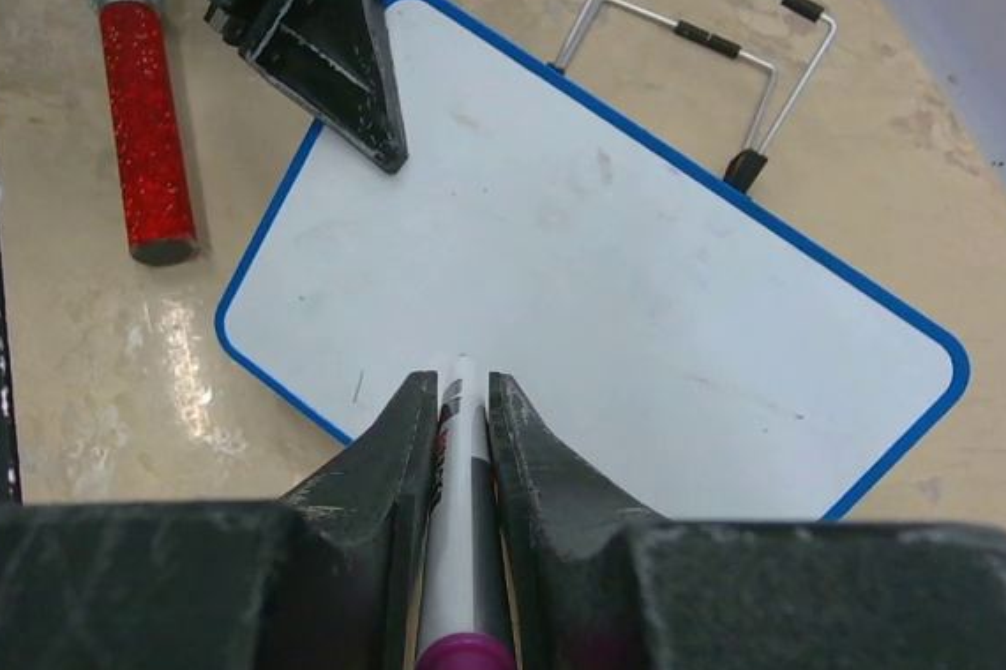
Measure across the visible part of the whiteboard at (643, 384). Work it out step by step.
Actual size ≈ 29.3 cm
Edges: (297, 156), (840, 513)
Size in the image = √((840 - 297)² + (513 - 156)²) = 650 px
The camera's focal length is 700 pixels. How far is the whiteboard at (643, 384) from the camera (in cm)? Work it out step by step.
Depth = focal length × actual size / size in the image = 700 × 29.3 / 650 = 31.6 cm
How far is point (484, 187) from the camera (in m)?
0.31
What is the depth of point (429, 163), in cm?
31.6
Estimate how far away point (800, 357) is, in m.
0.29
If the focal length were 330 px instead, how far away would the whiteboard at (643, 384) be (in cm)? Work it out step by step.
Depth = focal length × actual size / size in the image = 330 × 29.3 / 650 = 14.9 cm
